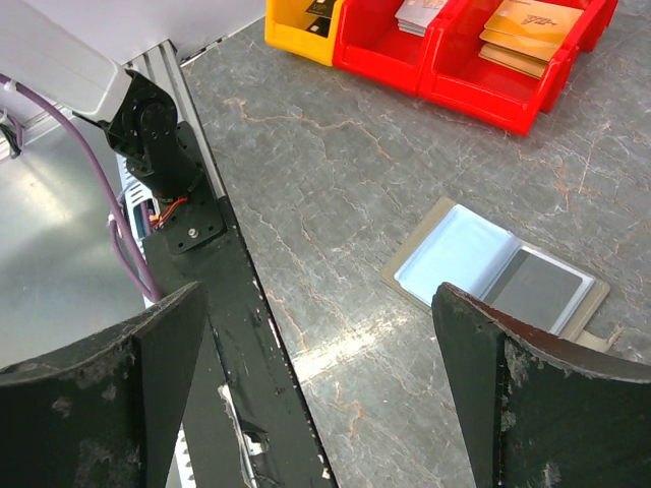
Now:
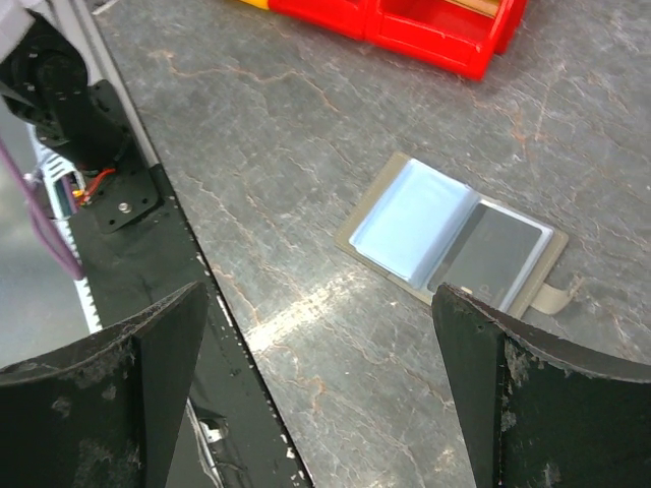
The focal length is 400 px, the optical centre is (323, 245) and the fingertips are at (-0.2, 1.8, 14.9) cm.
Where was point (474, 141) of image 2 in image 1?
[518, 191]
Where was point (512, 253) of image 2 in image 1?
[551, 299]
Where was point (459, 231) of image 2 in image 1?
[500, 274]
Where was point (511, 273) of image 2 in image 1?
[550, 317]
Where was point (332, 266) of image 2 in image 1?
[376, 299]
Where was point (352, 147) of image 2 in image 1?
[401, 191]
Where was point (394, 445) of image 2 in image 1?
[427, 477]
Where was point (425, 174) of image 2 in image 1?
[469, 219]
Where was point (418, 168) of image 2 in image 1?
[463, 213]
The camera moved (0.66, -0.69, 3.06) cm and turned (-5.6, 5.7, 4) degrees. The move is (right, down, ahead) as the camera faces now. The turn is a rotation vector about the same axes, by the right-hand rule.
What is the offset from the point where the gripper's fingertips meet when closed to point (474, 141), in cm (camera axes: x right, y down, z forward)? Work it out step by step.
Same point in image 1: (518, 191)
Lens distortion: small
With the camera's turn undone = (518, 191) rotated by (5.6, -5.7, -4) degrees = (469, 142)
Parallax in x = 469 - 474 = -5 px, too small to triangulate
Depth by eye ~ 35.4 cm
Right of the camera = (x - centre x) * depth / focal length = (474 - 323) * 35.4 / 400 = 13.4 cm
Down from the camera = (y - centre y) * depth / focal length = (141 - 245) * 35.4 / 400 = -9.2 cm
From the fingertips = (right, down, depth) - fingertips = (13.4, -9.2, 35.4) - (-0.2, 1.8, 14.9) = (13.6, -11.0, 20.5) cm
Between the fingers? no
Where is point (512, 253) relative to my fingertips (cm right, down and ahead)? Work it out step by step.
Same point in image 1: (551, 299)
Lens distortion: small, but the point shifts too little to triangulate reliably
Depth by eye ~ 30.8 cm
Right of the camera = (x - centre x) * depth / focal length = (512 - 323) * 30.8 / 400 = 14.6 cm
Down from the camera = (y - centre y) * depth / focal length = (253 - 245) * 30.8 / 400 = 0.6 cm
From the fingertips = (right, down, depth) - fingertips = (14.6, 0.6, 30.8) - (-0.2, 1.8, 14.9) = (14.8, -1.2, 15.9) cm
Between the fingers? no
